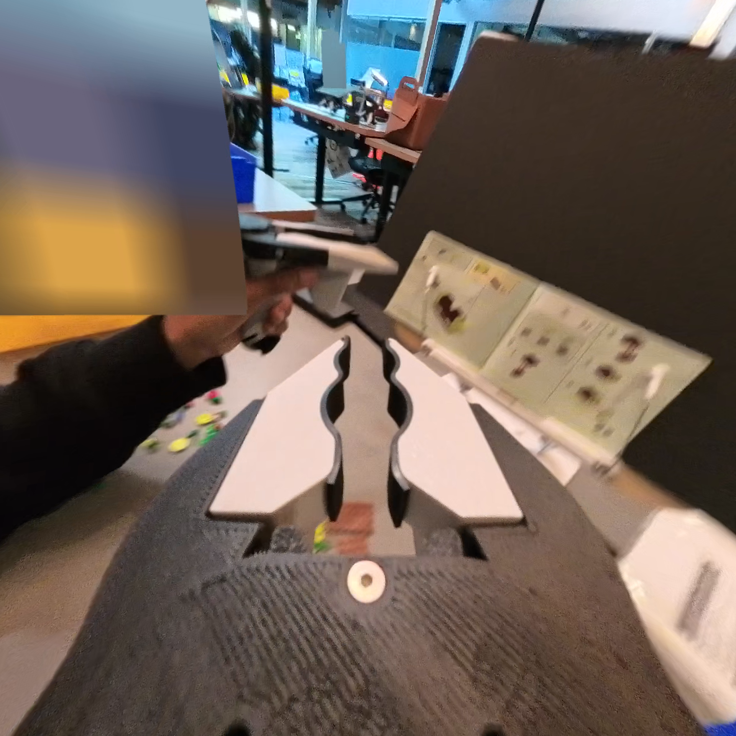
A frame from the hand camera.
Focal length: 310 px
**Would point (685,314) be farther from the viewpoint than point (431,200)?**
nope

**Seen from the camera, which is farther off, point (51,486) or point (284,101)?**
point (284,101)

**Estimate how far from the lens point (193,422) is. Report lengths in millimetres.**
387 millimetres

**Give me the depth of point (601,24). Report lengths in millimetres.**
4331 millimetres

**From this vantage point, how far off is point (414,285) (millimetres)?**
367 millimetres

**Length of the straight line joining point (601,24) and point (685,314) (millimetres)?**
6987 millimetres

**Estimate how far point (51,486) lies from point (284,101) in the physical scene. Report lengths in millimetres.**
3599 millimetres

